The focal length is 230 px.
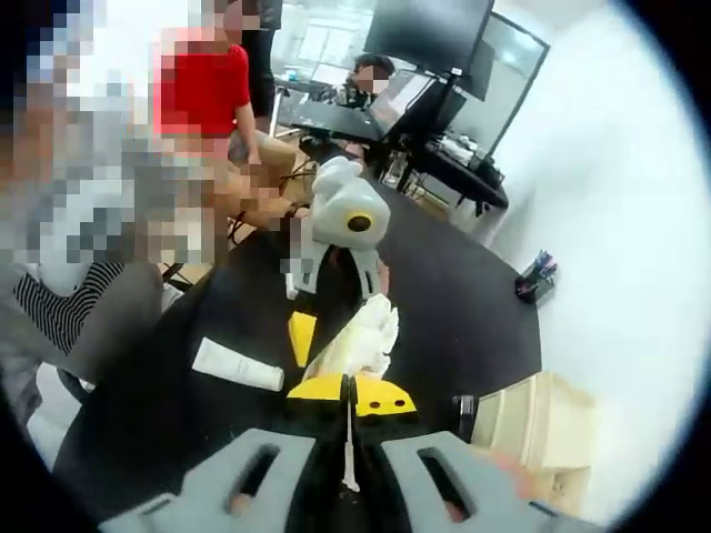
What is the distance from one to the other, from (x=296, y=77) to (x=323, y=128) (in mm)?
1933

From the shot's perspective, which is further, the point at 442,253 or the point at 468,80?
the point at 468,80

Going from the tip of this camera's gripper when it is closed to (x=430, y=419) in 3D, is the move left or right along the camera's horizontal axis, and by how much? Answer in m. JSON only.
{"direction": "right", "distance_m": 0.097}

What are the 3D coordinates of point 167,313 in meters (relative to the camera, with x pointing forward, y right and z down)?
(0.241, -0.254, 0.066)

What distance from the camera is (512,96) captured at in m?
1.390

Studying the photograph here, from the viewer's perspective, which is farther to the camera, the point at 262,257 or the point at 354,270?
the point at 262,257

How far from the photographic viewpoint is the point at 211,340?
248mm

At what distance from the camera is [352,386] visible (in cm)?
10.1

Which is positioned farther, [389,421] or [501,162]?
[501,162]

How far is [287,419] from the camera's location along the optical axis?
2.48 inches

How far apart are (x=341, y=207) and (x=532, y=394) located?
326 millimetres

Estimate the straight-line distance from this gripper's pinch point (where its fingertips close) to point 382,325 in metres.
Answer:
0.023

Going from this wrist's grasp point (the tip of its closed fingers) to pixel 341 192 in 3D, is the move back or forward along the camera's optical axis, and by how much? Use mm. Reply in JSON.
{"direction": "forward", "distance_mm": 76}

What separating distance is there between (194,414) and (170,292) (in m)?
0.362

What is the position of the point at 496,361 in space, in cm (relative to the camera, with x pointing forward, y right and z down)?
(36.5, 27.5, 18.5)

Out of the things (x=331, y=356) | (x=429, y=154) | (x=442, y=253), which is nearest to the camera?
(x=331, y=356)

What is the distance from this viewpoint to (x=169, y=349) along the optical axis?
0.215m

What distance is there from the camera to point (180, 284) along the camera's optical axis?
0.560 m

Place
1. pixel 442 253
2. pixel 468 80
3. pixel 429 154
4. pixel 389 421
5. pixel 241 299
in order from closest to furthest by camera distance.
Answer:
pixel 389 421
pixel 241 299
pixel 442 253
pixel 468 80
pixel 429 154

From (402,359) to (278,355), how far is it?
176 millimetres

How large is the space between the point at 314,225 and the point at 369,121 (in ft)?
2.067

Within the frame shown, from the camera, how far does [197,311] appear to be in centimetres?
26.3

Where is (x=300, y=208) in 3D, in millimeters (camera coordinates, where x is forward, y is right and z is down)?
(322, -75, -82)

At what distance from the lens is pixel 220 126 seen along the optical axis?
785 mm

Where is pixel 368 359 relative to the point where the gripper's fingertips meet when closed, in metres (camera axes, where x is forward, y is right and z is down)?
(0.000, -0.003, -0.001)

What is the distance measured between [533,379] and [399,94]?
2.473 ft

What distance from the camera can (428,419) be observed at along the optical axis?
10.50 inches
